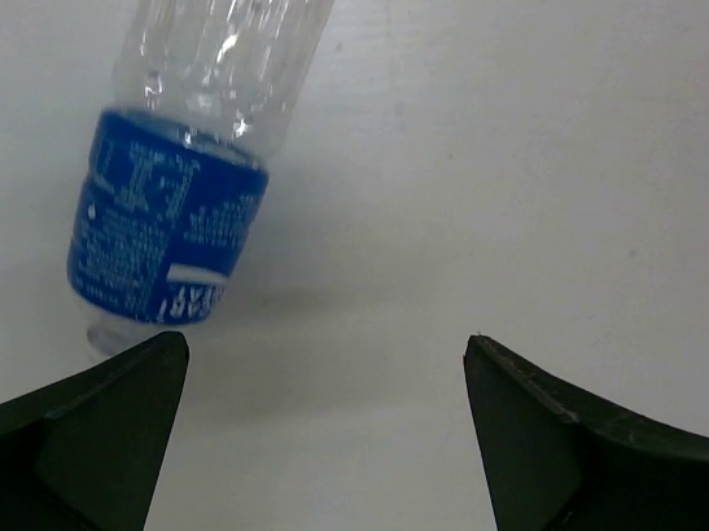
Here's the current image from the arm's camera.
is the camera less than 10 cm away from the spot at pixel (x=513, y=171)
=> no
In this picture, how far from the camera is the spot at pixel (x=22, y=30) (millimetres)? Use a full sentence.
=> Looking through the camera, the spot at pixel (x=22, y=30) is about 198 mm away.
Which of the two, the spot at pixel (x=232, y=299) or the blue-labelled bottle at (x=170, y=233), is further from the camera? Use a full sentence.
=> Between the spot at pixel (x=232, y=299) and the blue-labelled bottle at (x=170, y=233), the more distant from the lens is the spot at pixel (x=232, y=299).
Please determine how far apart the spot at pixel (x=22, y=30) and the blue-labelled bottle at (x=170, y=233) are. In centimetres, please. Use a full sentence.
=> The blue-labelled bottle at (x=170, y=233) lies at a distance from the spot at pixel (x=22, y=30) of about 11 cm.
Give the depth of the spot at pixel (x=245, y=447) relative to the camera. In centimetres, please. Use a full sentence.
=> The range from the camera to the spot at pixel (x=245, y=447) is 29 cm.
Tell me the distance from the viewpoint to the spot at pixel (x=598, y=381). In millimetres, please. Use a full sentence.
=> Along the camera's viewing axis, the spot at pixel (x=598, y=381) is 327 mm out.
